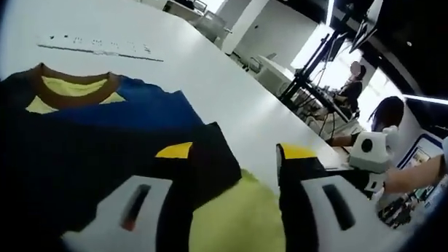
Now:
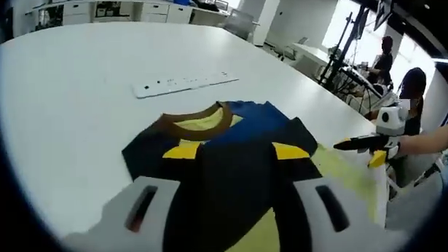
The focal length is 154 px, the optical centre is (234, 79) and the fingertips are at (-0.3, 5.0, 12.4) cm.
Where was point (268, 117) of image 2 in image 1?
[169, 111]
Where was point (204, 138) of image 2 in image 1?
[58, 106]
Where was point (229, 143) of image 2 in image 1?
[80, 125]
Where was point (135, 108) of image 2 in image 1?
[27, 53]
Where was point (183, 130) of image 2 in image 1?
[45, 87]
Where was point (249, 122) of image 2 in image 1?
[129, 107]
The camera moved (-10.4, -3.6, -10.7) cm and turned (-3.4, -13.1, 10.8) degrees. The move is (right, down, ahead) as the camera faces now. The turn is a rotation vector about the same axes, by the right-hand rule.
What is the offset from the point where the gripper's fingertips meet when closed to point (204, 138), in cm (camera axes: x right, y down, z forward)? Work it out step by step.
In image 1: (58, 106)
Lens distortion: too large to triangulate
Depth ≈ 21.6 cm
Right of the camera ≈ -4.6 cm
Down from the camera ≈ 8.9 cm
From the fingertips = (right, down, depth) − fingertips = (-4.6, 8.9, 21.6) − (-0.3, 5.0, 12.4) = (-4.3, 3.9, 9.2) cm
Between the fingers? no
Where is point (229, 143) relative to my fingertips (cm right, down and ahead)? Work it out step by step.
In image 1: (80, 125)
Lens distortion: too large to triangulate
Depth ≈ 22.2 cm
Right of the camera ≈ -0.9 cm
Down from the camera ≈ 9.9 cm
From the fingertips = (right, down, depth) − fingertips = (-0.9, 9.9, 22.2) − (-0.3, 5.0, 12.4) = (-0.6, 4.9, 9.8) cm
Between the fingers? no
